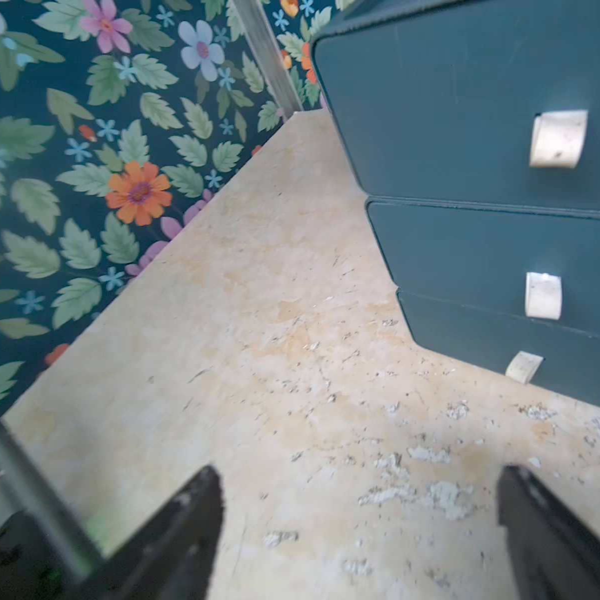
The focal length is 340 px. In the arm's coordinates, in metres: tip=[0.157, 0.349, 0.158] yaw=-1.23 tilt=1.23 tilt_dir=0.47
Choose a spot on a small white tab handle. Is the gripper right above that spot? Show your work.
Small white tab handle: at (556, 138)
Spot straight below the gripper: (436, 561)
Offset right in the image ≈ 0.078 m
Offset up in the image ≈ 0.077 m
Image right, in the arm's axes = (cos(yaw), sin(yaw)) = (cos(-1.23), sin(-1.23)) = (0.334, -0.942)
Image up, in the arm's axes = (-sin(yaw), cos(yaw)) = (0.942, 0.334)
Move = offset right * image right + offset up * image up = 0.078 * (0.334, -0.942) + 0.077 * (0.942, 0.334) = (0.099, -0.048) m
Goal = tip + move = (0.157, 0.349) + (0.099, -0.048) = (0.256, 0.301) m
Length of the move = sqrt(0.099^2 + (-0.048)^2) = 0.110 m
Lined up (within 0.02 m)? 0.110 >= 0.02, so no
